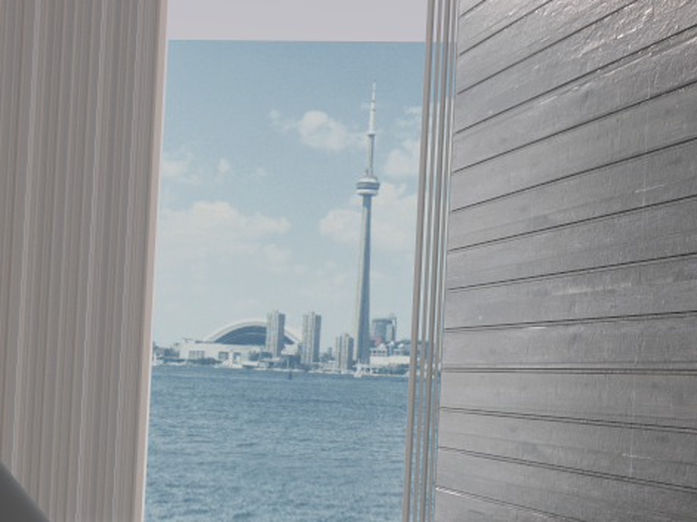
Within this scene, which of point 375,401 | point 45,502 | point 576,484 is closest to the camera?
point 576,484

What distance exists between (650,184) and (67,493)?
2.25m

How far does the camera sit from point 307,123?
35.1 meters

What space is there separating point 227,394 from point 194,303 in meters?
2.56

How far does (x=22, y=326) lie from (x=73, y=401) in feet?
0.94

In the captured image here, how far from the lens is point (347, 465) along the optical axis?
33.9 m

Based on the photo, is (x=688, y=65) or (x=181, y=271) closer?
(x=688, y=65)

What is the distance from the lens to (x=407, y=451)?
4622 millimetres

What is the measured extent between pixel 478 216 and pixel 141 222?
1159 mm

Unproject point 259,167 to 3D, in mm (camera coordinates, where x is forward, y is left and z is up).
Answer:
(35247, 2314, 2428)

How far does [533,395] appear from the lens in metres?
3.51

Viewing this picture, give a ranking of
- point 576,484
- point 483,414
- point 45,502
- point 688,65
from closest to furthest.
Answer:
point 688,65, point 576,484, point 483,414, point 45,502

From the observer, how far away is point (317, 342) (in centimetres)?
3442

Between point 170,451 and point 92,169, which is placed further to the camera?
point 170,451

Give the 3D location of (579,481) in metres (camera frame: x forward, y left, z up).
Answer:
(3.21, -0.57, -0.55)

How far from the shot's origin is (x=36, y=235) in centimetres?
431

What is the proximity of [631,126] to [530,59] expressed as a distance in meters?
0.67

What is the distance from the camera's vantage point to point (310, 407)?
112 ft

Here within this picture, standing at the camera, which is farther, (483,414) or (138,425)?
(138,425)

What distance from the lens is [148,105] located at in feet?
14.7

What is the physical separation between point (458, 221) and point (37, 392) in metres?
1.45

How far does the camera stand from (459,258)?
4122mm

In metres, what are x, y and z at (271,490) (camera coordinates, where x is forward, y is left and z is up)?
(34.29, 2.02, -6.02)
